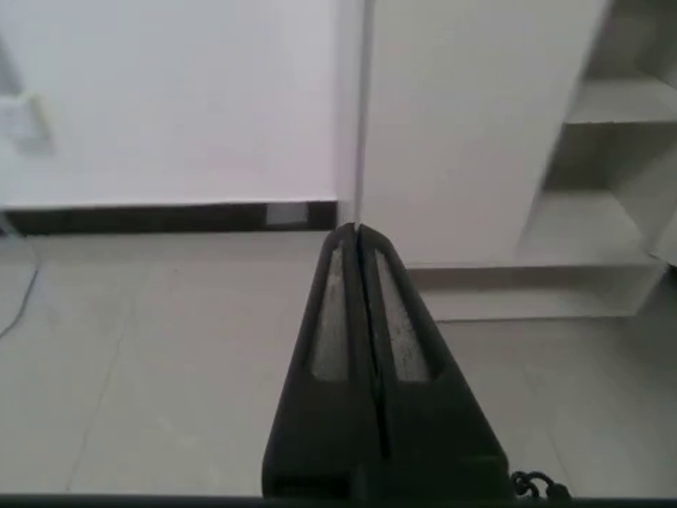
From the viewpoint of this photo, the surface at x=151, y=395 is 60 centimeters away.
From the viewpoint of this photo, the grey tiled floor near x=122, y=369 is 62 centimeters away.
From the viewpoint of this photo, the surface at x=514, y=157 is 52 centimeters away.
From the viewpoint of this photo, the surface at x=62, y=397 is 59 centimeters away.
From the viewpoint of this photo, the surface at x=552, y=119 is 49 centimeters away.
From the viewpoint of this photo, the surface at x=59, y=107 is 67 centimeters away.
